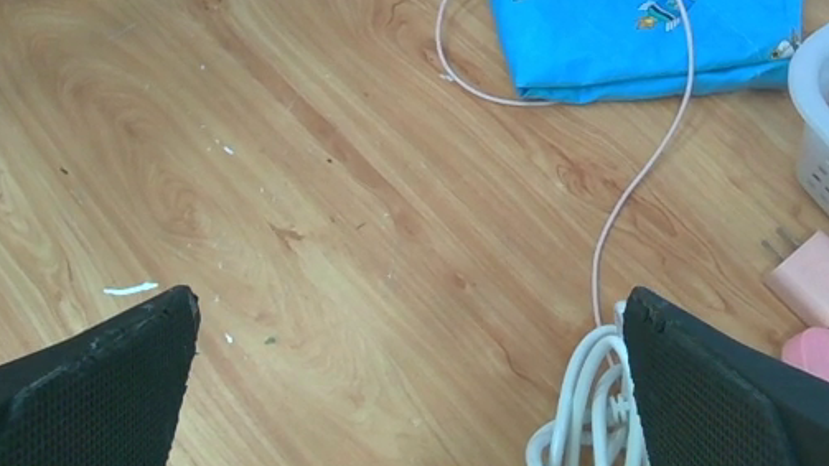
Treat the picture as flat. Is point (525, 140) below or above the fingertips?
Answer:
In the picture, point (525, 140) is above the fingertips.
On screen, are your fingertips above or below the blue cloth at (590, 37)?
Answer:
In the 2D image, the fingertips are below the blue cloth at (590, 37).
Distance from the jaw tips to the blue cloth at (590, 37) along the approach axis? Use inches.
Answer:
Roughly 11.7 in ahead of the tips.
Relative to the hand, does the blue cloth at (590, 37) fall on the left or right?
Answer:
The answer is right.
